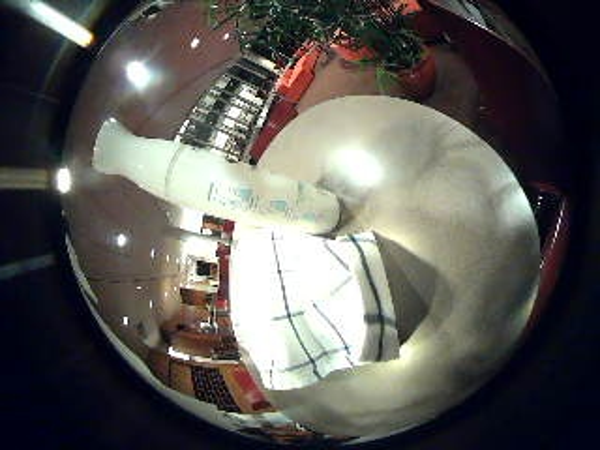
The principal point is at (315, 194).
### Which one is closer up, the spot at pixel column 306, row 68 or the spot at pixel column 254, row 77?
spot at pixel column 306, row 68

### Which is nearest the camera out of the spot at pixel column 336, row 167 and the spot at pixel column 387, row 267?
spot at pixel column 387, row 267

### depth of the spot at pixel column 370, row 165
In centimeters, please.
13.7

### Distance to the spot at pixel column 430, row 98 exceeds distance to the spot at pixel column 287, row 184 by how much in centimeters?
63.5

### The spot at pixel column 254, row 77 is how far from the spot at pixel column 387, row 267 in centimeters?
676.6

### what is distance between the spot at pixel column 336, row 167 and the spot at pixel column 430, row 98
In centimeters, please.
116.8

